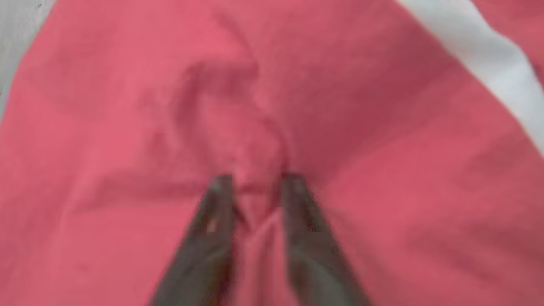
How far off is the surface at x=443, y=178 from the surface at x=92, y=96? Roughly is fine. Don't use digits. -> Ten centimetres.
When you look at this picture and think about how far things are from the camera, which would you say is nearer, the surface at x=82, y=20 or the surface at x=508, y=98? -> The surface at x=508, y=98.
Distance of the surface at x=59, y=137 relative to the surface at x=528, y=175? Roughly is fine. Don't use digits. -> Twelve centimetres.
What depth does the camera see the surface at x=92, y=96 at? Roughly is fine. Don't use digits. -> Eleven centimetres.
